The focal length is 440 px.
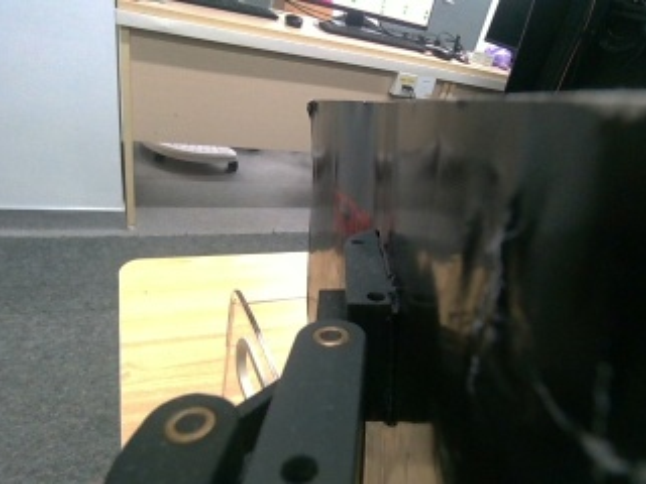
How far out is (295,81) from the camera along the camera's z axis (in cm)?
156.1

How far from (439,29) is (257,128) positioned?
1.068 meters

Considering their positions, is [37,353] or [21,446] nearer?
[21,446]

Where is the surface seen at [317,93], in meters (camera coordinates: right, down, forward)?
(-0.016, -0.545, 1.611)

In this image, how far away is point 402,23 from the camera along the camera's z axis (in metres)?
1.882

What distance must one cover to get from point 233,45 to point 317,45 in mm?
284

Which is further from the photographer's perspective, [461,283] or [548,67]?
[548,67]

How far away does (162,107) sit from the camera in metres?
1.479

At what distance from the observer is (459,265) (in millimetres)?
69

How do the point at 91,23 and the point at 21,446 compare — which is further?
the point at 91,23

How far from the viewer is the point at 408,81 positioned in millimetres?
1657

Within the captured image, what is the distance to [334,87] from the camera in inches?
63.63

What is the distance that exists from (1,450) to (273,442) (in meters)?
1.153

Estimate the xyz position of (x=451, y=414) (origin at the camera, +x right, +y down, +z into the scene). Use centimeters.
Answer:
(2.1, 2.9, 7.1)

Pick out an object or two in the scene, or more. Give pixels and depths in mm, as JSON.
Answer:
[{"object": "glossy black back cover", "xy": [542, 293], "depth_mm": 51}]

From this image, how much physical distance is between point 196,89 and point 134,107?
20.8 cm

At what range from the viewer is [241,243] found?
66.85 inches

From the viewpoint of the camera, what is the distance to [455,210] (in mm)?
70
